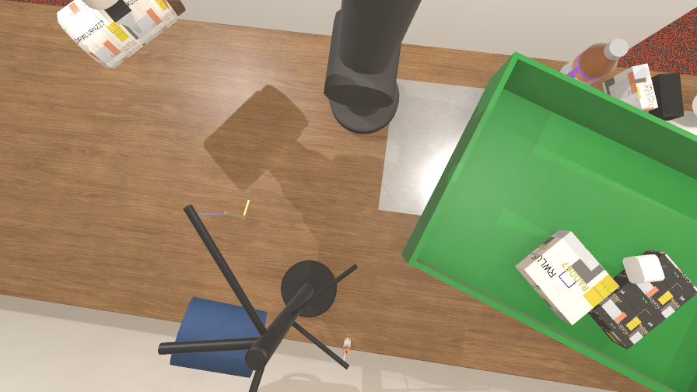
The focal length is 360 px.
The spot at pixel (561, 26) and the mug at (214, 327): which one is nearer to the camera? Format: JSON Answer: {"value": "mug at (214, 327)"}
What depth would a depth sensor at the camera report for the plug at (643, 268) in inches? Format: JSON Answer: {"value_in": 24.1}
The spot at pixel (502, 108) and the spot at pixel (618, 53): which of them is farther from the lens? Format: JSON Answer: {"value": "spot at pixel (502, 108)"}
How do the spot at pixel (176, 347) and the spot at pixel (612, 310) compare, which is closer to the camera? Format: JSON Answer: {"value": "spot at pixel (176, 347)"}
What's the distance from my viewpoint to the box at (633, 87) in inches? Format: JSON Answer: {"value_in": 24.8}
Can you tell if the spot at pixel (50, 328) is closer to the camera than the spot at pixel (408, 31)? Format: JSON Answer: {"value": true}
